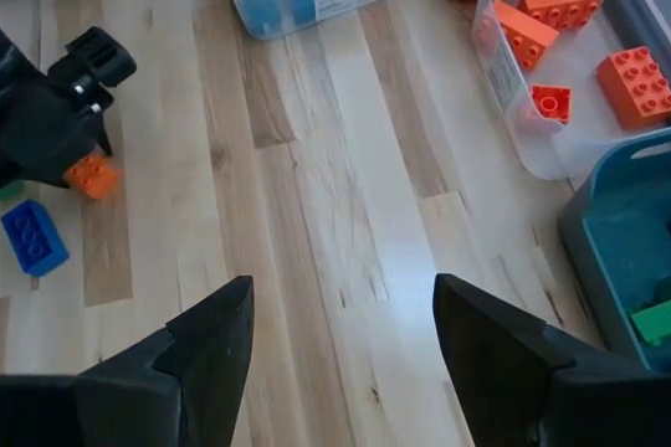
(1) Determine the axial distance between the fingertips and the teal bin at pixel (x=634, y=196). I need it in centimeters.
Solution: about 22.1 cm
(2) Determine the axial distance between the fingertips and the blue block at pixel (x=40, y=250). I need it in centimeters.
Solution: about 23.1 cm
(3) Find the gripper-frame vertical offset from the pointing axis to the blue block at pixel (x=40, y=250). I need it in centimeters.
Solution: down: 9.0 cm
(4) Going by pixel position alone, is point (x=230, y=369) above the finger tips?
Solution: no
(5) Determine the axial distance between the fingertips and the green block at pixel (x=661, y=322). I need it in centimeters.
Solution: about 13.7 cm
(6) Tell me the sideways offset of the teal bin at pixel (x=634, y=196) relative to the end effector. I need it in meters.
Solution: right: 0.264 m
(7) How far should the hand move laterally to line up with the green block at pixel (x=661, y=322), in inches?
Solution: right: 9.3 in
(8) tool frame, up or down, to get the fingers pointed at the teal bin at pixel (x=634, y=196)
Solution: down
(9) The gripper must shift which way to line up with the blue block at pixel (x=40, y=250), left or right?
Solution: left
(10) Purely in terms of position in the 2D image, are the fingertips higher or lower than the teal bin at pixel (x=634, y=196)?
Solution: lower
